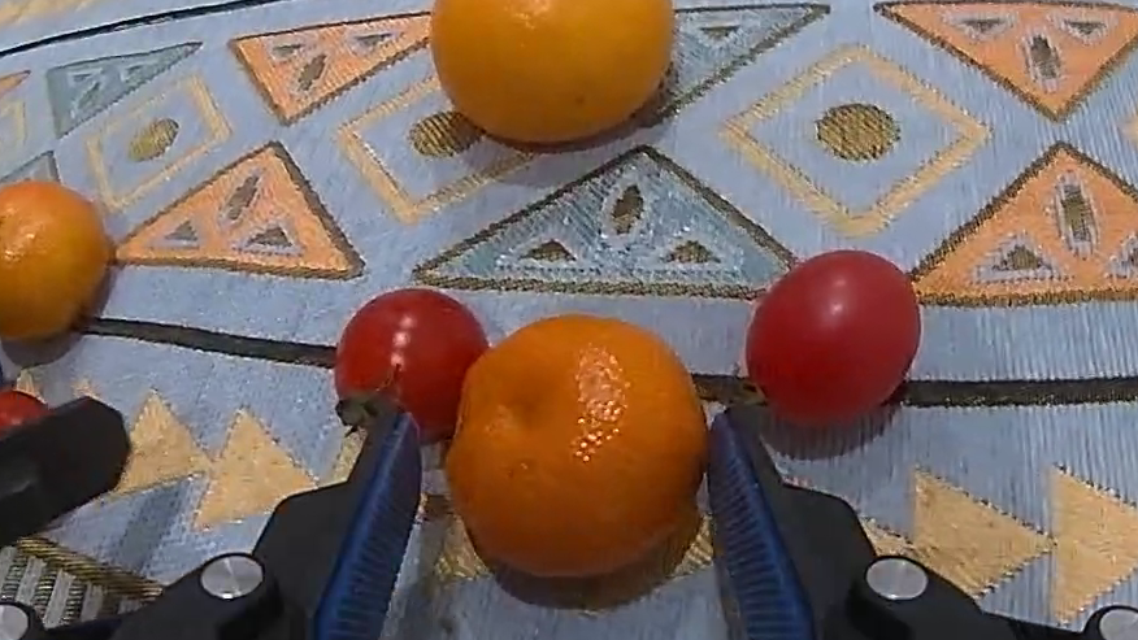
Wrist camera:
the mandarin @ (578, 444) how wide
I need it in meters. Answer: approximately 0.039 m
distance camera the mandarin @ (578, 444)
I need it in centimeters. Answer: approximately 11.1 cm
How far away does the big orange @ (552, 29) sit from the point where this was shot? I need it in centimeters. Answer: approximately 16.5 cm
